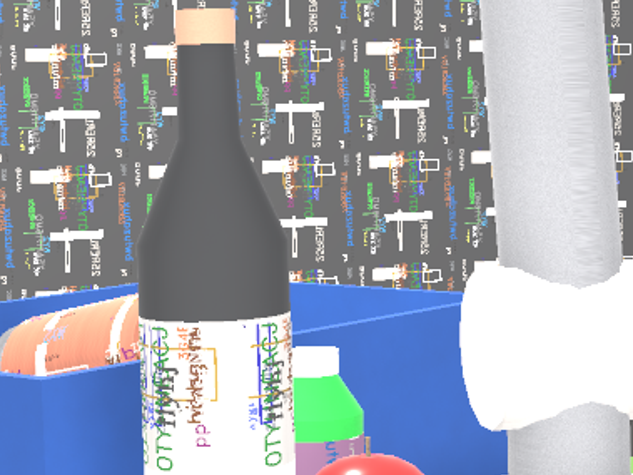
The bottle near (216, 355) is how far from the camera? I'd estimate 35.3 inches.
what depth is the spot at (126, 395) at Its depth is about 38.2 inches.
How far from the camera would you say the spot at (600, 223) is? Roughly 39.0 inches.
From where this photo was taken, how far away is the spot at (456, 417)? 46.6 inches, roughly.
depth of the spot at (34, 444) About 36.8 inches.
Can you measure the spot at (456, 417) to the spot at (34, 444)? 13.4 inches or so.
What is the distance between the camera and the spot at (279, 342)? Approximately 36.0 inches.
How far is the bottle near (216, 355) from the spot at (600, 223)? It comes to 9.1 inches.
